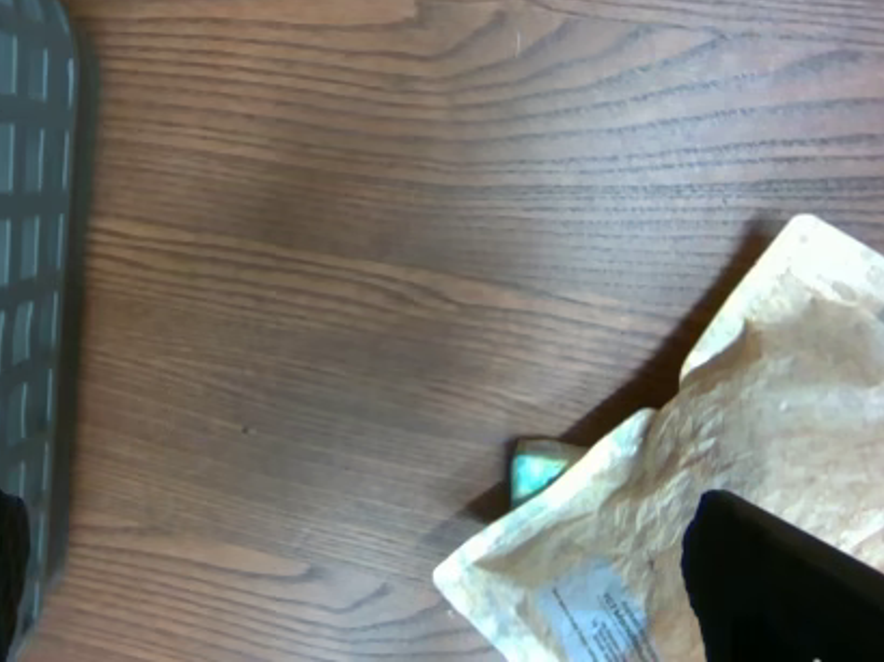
L/R of the beige pouch seen at (850, 415) w.r.t. gripper: right
depth at the beige pouch seen at (850, 415): 0.234 meters
